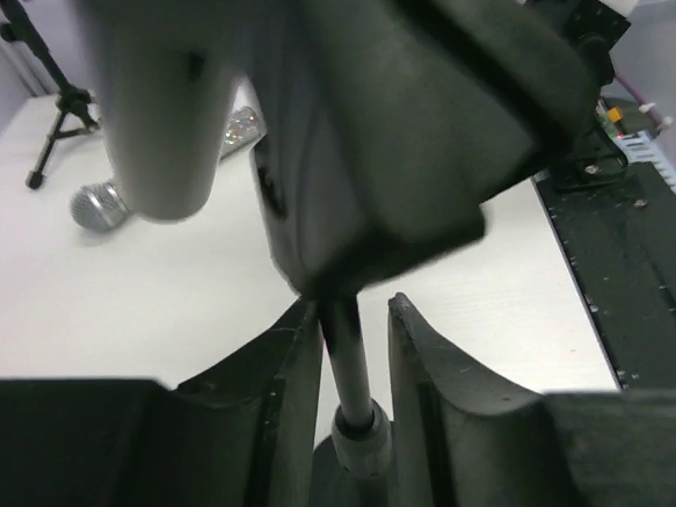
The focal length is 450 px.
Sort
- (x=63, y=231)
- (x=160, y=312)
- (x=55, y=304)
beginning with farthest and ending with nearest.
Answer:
1. (x=63, y=231)
2. (x=55, y=304)
3. (x=160, y=312)

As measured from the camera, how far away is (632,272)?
0.361 metres

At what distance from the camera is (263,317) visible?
1.303ft

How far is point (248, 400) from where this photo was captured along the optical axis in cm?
6.2

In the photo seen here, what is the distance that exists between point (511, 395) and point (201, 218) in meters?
0.460

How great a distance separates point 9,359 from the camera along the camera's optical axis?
411 millimetres

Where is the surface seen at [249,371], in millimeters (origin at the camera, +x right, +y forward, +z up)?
(-16, 83, -22)

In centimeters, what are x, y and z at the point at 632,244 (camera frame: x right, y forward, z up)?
(25.1, 37.6, 0.8)

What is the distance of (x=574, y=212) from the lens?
411 mm

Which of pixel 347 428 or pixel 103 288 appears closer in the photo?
pixel 347 428

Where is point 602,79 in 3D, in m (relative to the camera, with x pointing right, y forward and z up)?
(0.236, 0.391, 0.155)

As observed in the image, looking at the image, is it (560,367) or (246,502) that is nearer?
(246,502)

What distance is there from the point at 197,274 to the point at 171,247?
0.053 metres

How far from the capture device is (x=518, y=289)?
374 millimetres

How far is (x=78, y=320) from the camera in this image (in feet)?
1.400

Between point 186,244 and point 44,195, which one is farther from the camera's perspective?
point 44,195

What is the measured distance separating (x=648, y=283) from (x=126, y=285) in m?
0.463

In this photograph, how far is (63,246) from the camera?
1.627ft

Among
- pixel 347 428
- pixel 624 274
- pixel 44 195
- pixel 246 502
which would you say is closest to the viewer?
pixel 246 502

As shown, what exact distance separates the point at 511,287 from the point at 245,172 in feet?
1.048

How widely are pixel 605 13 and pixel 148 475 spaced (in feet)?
1.503

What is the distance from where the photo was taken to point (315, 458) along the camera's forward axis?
30.7cm

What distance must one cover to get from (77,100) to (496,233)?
535 millimetres
